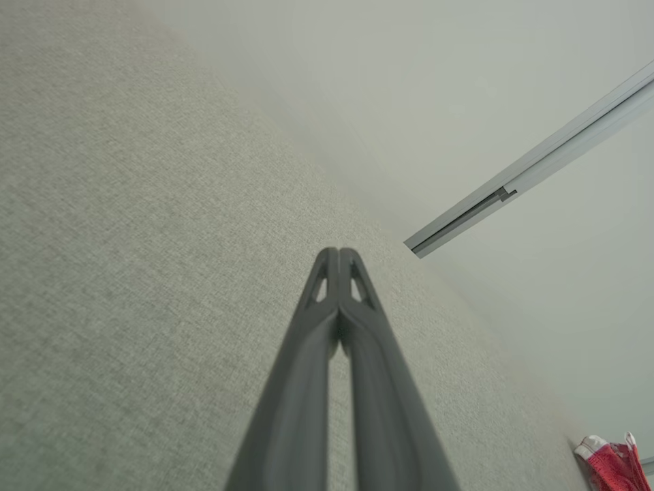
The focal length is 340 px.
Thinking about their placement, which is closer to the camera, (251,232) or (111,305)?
(111,305)

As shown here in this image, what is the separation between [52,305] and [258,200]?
0.518ft

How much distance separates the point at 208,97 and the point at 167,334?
0.831 ft

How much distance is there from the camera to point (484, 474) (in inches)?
10.45

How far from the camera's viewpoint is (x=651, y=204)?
61.6 centimetres

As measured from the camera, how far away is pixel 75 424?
0.13 meters

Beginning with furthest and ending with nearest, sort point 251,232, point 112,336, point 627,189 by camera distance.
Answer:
point 627,189 → point 251,232 → point 112,336

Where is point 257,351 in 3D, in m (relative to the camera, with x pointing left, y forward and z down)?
(0.040, 0.196, 0.061)

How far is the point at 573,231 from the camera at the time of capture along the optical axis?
682 millimetres

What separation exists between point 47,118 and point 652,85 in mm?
827

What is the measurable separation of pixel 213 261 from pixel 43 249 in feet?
0.27

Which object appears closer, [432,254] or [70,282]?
[70,282]

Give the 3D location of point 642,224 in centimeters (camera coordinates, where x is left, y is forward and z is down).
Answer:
(-65.7, 63.9, -4.4)

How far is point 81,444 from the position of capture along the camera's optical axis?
0.13 metres

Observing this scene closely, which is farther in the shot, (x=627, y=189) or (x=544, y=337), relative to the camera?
(x=544, y=337)

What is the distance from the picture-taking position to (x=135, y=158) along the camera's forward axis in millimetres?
219

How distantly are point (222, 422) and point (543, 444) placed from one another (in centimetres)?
39.8

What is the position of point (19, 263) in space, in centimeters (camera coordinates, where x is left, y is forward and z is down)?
(13.2, 14.5, 0.8)

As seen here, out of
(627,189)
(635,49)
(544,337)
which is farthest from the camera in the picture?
(544,337)

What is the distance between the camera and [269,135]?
37.0 centimetres

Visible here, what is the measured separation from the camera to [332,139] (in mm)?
695

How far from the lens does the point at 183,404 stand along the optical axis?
0.16m

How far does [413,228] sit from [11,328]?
2.326 feet
